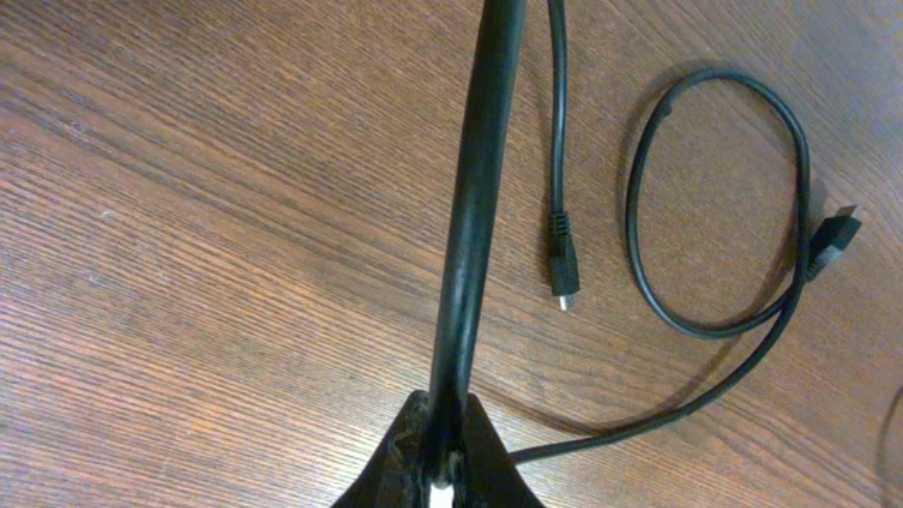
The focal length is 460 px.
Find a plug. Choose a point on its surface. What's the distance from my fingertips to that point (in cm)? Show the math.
Where the fingertips would meet: at (448, 417), depth ≈ 9.5 cm
Plug: at (562, 253), depth ≈ 21.5 cm
Ahead = object depth − fingertip depth = 21.5 − 9.5 = 12.0 cm
Right of the fingertips ≈ 5.2 cm
Down from the fingertips ≈ -3.4 cm
Distance = √(ahead² + right² + down²) = √(12.0² + 5.2² + (-3.4)²) = 13.5 cm
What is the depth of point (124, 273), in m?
0.16
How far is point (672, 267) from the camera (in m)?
0.25
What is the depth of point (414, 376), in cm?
20.4
